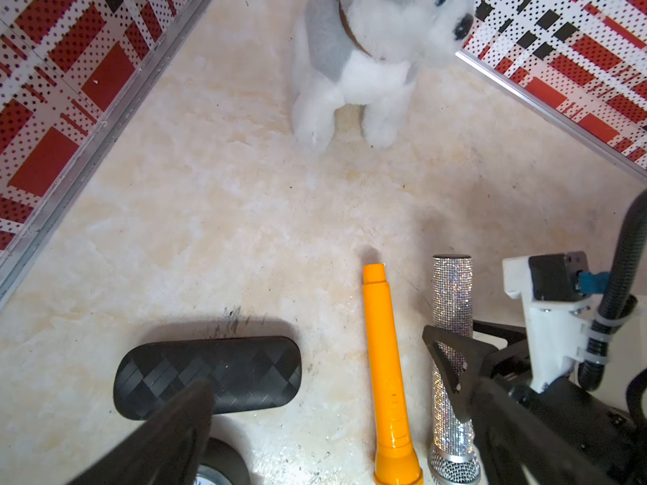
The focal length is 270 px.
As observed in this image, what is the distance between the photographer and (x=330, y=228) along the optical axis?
326mm

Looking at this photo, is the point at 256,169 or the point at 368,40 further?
the point at 256,169

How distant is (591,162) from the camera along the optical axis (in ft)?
1.35

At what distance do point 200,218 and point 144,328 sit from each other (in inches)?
4.51

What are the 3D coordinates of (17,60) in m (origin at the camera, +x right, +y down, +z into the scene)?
(-0.262, -0.147, 0.250)

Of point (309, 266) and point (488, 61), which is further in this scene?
point (488, 61)

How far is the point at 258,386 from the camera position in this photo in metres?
0.26

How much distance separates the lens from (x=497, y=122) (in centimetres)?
39.1

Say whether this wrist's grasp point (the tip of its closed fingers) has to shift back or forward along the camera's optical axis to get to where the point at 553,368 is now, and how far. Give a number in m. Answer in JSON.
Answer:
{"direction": "forward", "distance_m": 0.085}

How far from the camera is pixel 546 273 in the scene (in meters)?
0.18

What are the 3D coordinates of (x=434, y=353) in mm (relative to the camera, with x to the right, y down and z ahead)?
(111, 104, 266)

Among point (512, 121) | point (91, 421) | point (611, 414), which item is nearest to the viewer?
point (611, 414)

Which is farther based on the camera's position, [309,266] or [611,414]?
[309,266]

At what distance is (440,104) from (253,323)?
0.37 m

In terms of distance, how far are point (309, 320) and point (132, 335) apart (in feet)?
0.57

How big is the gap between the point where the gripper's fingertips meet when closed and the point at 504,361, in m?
0.18

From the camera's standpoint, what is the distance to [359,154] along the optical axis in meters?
0.35

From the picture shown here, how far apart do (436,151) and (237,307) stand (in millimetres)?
315

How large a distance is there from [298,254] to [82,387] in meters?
0.23

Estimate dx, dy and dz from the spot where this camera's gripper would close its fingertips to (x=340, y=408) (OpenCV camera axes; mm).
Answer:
(13, 120, 203)

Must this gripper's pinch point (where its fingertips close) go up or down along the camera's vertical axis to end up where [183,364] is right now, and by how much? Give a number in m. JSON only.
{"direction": "down", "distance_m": 0.052}

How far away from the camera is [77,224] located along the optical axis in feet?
0.94

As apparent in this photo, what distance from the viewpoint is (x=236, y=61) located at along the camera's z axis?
338 mm

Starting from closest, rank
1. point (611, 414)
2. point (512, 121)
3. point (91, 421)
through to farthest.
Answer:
point (611, 414), point (91, 421), point (512, 121)

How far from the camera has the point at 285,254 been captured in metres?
0.31

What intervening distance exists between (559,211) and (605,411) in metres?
0.31

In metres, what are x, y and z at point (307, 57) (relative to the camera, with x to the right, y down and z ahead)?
(-0.016, -0.178, 0.280)
